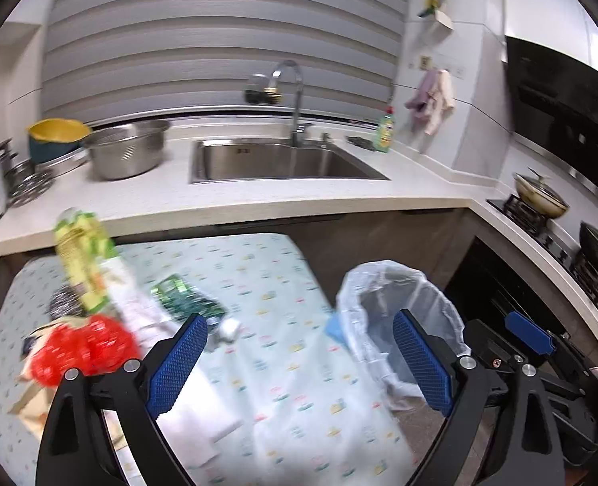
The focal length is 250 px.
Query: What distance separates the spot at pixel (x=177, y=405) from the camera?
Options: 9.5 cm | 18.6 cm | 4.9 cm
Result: 18.6 cm
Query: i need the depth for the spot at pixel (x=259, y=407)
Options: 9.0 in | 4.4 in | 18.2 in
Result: 9.0 in
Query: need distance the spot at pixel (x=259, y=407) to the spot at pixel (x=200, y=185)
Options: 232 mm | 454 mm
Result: 454 mm
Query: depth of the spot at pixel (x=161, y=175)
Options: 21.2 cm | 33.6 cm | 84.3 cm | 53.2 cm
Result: 53.2 cm
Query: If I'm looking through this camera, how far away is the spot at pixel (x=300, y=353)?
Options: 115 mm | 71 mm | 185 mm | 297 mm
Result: 297 mm
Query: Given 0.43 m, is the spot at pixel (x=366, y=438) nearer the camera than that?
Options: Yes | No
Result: Yes
